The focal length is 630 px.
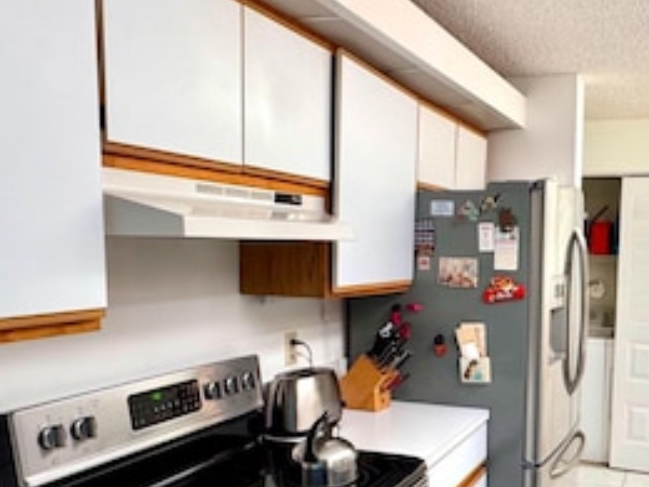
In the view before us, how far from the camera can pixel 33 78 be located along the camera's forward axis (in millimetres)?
1206

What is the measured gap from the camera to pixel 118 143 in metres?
1.35

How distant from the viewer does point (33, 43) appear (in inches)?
47.6

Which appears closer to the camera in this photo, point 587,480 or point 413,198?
point 413,198

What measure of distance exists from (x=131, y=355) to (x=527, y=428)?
1348 mm

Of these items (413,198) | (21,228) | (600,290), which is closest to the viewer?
(21,228)

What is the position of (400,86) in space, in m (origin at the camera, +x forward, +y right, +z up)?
(2.30, 0.29, 0.55)

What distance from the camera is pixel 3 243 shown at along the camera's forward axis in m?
1.17

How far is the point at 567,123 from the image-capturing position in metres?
2.99

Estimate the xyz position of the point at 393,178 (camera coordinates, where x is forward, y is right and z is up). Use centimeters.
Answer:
(224, 26, 22)

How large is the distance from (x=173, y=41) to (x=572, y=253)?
66.6 inches

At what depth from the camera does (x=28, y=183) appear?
120cm

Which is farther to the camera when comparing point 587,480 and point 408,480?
point 587,480

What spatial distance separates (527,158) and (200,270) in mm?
1880

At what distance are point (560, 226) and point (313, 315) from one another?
992mm

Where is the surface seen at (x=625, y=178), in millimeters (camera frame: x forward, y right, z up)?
(3786, 1942, 435)

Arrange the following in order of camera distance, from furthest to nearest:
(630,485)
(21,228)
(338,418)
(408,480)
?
(630,485) → (338,418) → (408,480) → (21,228)

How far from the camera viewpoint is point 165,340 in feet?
6.12

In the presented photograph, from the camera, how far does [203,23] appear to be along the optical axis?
1527mm

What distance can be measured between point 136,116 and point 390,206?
1.04 m

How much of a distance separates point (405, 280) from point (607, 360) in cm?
229

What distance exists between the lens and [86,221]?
1.28 metres

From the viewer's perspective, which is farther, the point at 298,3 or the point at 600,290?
the point at 600,290
